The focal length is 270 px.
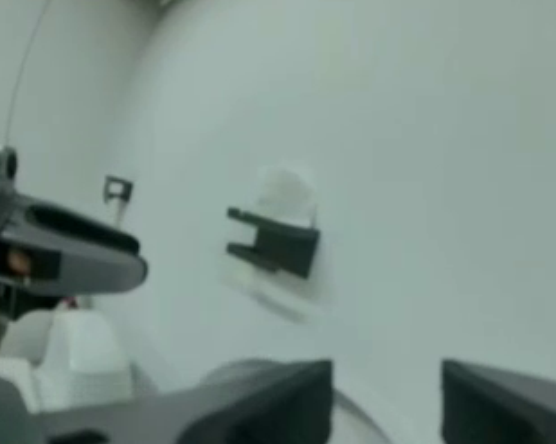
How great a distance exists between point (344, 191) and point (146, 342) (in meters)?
0.962

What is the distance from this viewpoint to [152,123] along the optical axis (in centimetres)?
135.1

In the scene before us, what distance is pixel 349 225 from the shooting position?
0.467m

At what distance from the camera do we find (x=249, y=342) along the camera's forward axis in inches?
23.86

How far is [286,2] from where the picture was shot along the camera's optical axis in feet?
2.611

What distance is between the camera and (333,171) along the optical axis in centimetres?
51.3

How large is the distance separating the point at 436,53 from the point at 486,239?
0.372m

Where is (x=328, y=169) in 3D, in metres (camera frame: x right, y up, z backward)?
(0.095, 0.103, -0.523)

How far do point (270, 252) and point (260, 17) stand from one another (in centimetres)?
85.4

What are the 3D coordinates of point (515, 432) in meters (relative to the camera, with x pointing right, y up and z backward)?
(0.057, -0.058, -0.041)

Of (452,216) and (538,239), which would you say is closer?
(538,239)

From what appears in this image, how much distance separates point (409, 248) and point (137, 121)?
169.2cm

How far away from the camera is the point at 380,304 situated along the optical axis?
402 mm

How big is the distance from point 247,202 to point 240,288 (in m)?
0.204

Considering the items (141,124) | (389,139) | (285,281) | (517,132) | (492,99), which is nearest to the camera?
(517,132)

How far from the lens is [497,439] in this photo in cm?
4.9

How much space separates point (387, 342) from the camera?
383mm

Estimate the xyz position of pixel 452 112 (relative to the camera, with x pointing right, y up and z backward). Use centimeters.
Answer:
(27.6, 19.1, -36.6)

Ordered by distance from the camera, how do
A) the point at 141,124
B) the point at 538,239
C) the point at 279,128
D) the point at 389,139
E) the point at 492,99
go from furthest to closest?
the point at 141,124, the point at 279,128, the point at 389,139, the point at 492,99, the point at 538,239

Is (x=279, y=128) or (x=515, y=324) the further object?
(x=279, y=128)

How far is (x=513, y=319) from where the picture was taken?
0.837 feet

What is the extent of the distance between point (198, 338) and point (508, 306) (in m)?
0.750
